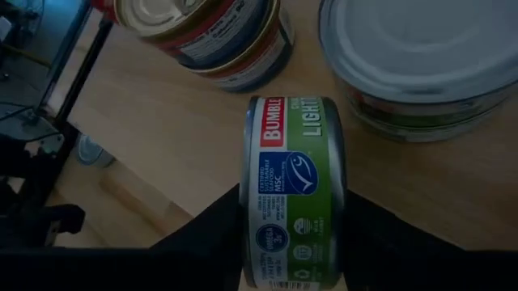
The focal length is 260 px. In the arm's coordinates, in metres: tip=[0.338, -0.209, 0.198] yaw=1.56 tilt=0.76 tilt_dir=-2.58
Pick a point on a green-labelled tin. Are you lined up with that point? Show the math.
Green-labelled tin: at (295, 186)
Going straight down, the gripper lands at: (286, 191)
Offset right in the image ≈ 0.015 m
Offset up in the image ≈ -0.002 m
Image right, in the arm's axes = (cos(yaw), sin(yaw)) = (cos(1.56), sin(1.56)) = (0.011, 1.000)
Image up, in the arm's axes = (-sin(yaw), cos(yaw)) = (-1.000, 0.011)
Move = offset right × image right + offset up × image up = 0.015 × (0.011, 1.000) + (-0.002) × (-1.000, 0.011) = (0.002, 0.015) m
New position = tip + move = (0.338, -0.209) + (0.002, 0.015) = (0.340, -0.194) m
Distance to move = √(0.002² + 0.015²) = 0.015 m
Lined up (within 0.02 m)? 0.015 < 0.02, so yes
